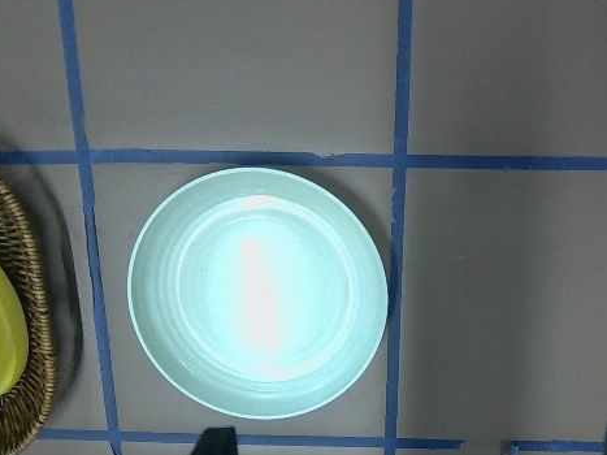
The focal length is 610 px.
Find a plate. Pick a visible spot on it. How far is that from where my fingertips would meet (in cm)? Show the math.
Where the fingertips would meet: at (419, 442), depth ≈ 15.9 cm
Plate: at (259, 294), depth ≈ 47.7 cm
Ahead = object depth - fingertip depth = 47.7 - 15.9 = 31.8 cm
Right of the fingertips ≈ -10.3 cm
Down from the fingertips ≈ -3.9 cm
Total distance = sqrt(ahead^2 + right^2 + down^2) = sqrt(31.8^2 + (-10.3)^2 + (-3.9)^2) = 33.7 cm
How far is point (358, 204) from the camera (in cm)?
46.2
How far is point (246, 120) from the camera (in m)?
0.446
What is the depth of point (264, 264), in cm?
47.0
